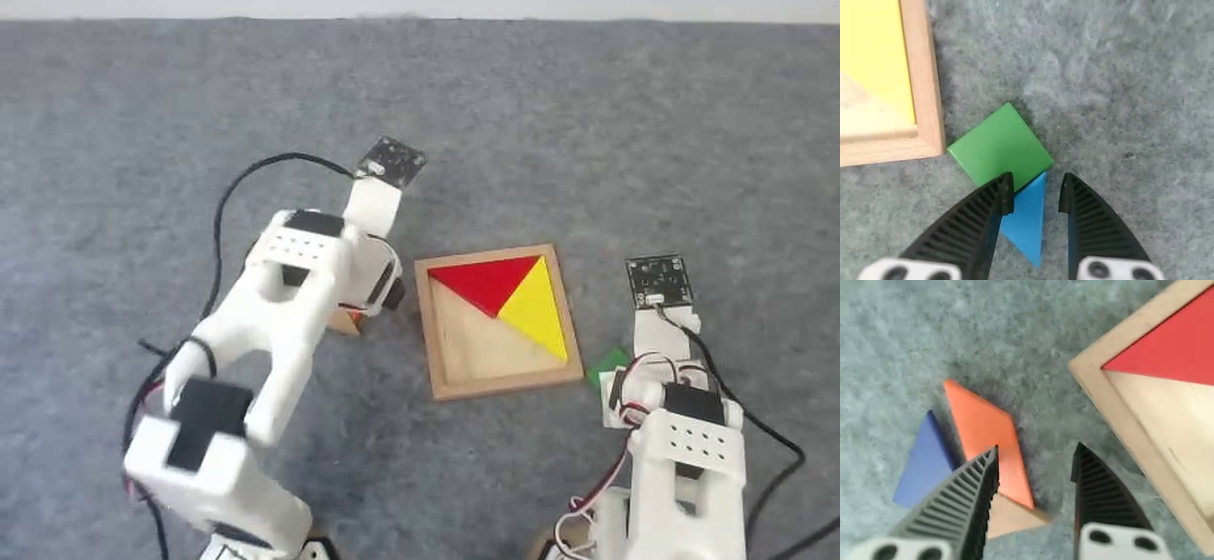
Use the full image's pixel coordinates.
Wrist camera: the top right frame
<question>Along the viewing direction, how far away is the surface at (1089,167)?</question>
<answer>Approx. 13.3 cm.</answer>
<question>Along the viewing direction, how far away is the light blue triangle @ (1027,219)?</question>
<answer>Approx. 12.5 cm.</answer>
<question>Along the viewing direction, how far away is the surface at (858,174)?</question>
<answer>Approx. 12.4 cm.</answer>
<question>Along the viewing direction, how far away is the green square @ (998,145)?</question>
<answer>Approx. 12.0 cm.</answer>
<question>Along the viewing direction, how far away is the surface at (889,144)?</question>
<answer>Approx. 11.6 cm.</answer>
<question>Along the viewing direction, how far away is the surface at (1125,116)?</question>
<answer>Approx. 13.2 cm.</answer>
